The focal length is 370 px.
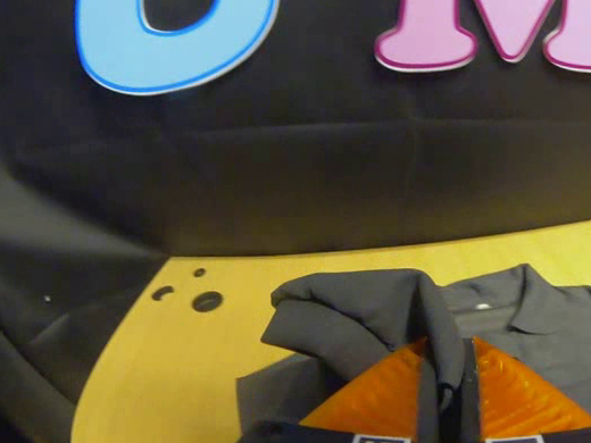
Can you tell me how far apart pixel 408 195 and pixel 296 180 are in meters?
0.163

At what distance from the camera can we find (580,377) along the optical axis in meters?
0.245

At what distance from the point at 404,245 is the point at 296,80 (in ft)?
1.124

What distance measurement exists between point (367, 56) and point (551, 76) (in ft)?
0.774

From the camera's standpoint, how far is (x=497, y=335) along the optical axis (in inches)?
13.89

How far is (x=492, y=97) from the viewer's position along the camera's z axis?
37.0cm

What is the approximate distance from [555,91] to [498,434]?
462mm

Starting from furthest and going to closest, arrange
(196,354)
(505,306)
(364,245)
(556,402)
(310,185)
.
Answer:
(364,245)
(310,185)
(196,354)
(505,306)
(556,402)

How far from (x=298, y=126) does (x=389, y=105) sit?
11.9 centimetres

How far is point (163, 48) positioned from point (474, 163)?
1.489 ft

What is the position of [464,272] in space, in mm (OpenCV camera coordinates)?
(237, 88, 480)

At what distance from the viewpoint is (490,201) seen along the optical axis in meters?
0.481

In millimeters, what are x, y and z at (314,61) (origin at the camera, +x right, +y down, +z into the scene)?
(9, -206, 389)

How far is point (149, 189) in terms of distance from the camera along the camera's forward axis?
1.857 ft

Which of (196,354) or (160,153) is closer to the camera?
(196,354)

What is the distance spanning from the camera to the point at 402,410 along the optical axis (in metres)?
0.088

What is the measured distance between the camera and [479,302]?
40.8 centimetres

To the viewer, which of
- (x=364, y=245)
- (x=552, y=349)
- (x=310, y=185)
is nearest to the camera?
(x=552, y=349)

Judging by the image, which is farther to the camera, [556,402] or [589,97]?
[589,97]

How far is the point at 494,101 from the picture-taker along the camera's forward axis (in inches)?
14.72

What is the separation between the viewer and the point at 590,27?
269mm

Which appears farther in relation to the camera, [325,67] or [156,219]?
[156,219]

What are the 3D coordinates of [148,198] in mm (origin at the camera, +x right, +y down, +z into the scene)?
(-255, -34, 581)
